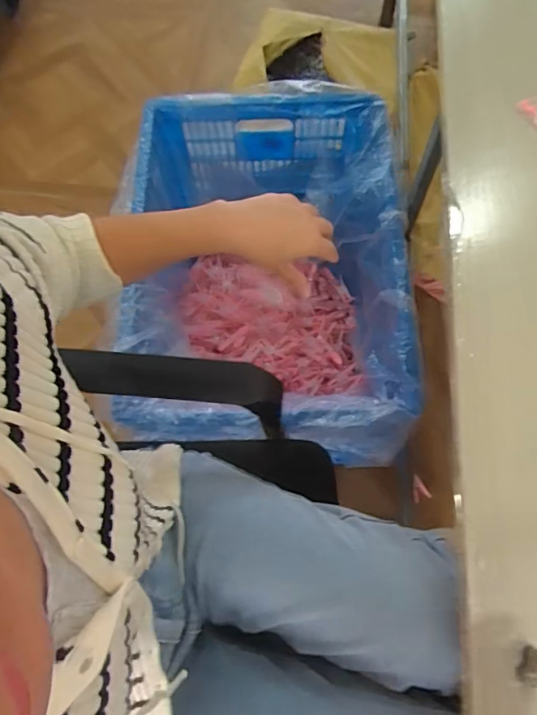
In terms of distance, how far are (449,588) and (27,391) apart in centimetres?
34.5

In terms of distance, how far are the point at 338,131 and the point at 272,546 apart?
0.946m

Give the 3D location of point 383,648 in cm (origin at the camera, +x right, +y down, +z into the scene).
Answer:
(8.9, 22.6, 39.2)

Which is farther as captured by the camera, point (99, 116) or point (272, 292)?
point (99, 116)

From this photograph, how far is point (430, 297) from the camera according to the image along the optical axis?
1.228 meters

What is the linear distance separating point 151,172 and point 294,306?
408 millimetres

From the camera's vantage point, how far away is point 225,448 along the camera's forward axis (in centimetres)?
69.0

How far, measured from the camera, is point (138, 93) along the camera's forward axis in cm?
176.1

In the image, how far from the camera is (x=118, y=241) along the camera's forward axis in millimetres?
431

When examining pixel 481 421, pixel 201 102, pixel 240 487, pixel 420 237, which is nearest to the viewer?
pixel 481 421

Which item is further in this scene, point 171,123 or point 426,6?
point 426,6

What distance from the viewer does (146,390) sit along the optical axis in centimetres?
54.3

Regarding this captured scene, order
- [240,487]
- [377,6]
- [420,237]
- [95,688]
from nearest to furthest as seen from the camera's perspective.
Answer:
[95,688] → [240,487] → [420,237] → [377,6]

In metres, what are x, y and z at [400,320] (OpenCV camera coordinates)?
(0.215, -0.060, 0.824)

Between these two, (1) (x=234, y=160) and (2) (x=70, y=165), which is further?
(2) (x=70, y=165)

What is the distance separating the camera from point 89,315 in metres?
0.827

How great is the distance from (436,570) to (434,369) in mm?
866

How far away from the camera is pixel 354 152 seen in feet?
3.218

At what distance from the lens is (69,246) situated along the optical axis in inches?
16.67

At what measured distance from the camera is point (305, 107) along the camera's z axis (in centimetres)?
99.4

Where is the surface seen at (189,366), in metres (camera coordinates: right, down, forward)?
(-0.086, 0.009, 0.549)

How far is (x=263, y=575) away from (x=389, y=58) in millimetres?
1491

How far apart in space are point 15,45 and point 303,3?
3.189 ft
